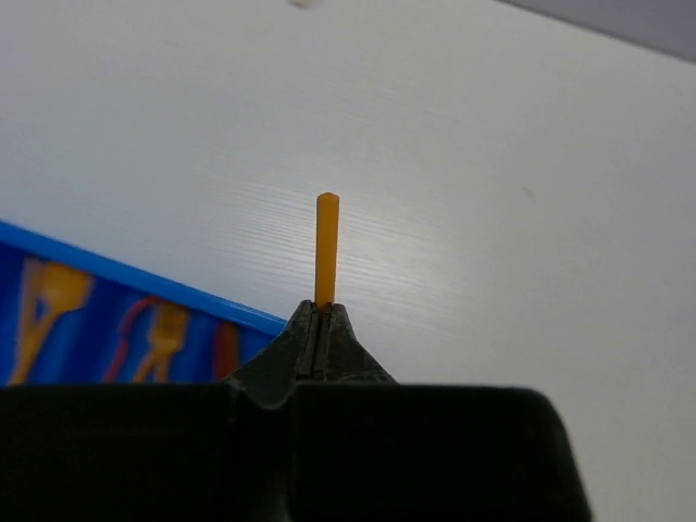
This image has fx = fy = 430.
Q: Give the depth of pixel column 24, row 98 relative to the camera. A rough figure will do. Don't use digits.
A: three hundred forty-nine millimetres
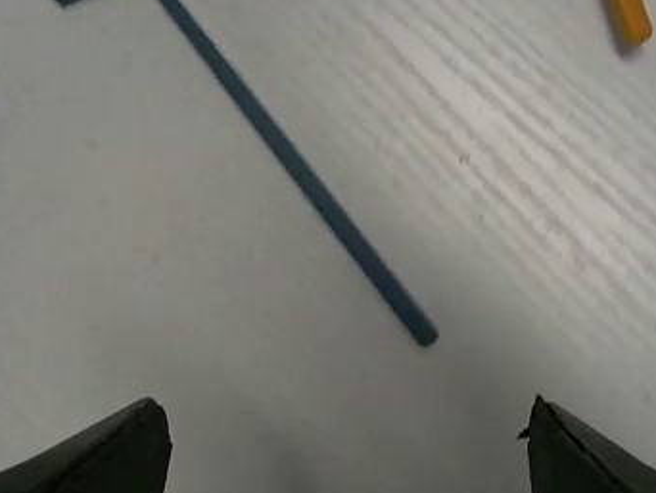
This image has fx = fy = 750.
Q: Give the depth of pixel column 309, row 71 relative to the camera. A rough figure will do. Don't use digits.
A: two hundred thirty millimetres
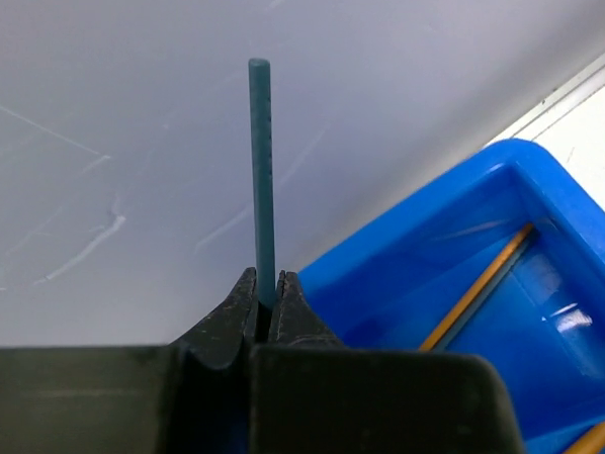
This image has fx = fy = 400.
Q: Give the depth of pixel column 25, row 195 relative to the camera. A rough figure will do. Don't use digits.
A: one hundred fifty-one millimetres
